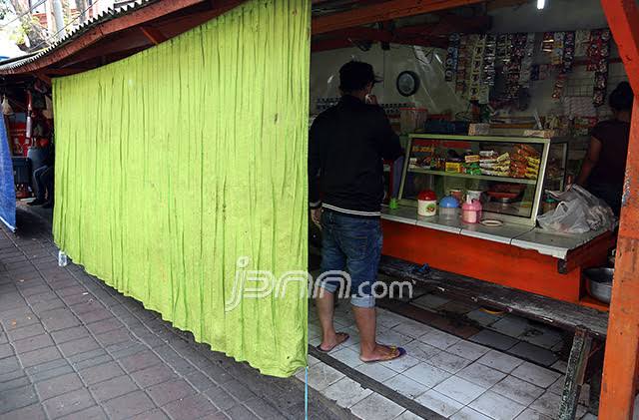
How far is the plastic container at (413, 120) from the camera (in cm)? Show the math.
Endpoints: (399, 118), (427, 118)
Physical span: about 29.4 cm
Span in the image = 427 - 399 = 28 px
Focal length: about 460 px
Distance = focal length * physical span / span in the image = 460 * 29.4 / 28 = 483.0 cm
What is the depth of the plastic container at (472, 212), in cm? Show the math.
Endpoints: (472, 199), (472, 223)
Physical span: about 20.6 cm
Span in the image = 223 - 199 = 24 px
Distance = focal length * physical span / span in the image = 460 * 20.6 / 24 = 394.8 cm
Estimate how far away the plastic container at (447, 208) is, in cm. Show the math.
Endpoints: (448, 195), (448, 218)
Physical span: about 20.8 cm
Span in the image = 218 - 195 = 23 px
Distance = focal length * physical span / span in the image = 460 * 20.8 / 23 = 416.0 cm
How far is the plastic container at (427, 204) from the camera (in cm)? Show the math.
Endpoints: (427, 189), (427, 216)
Physical span: about 25.3 cm
Span in the image = 216 - 189 = 27 px
Distance = focal length * physical span / span in the image = 460 * 25.3 / 27 = 431.0 cm
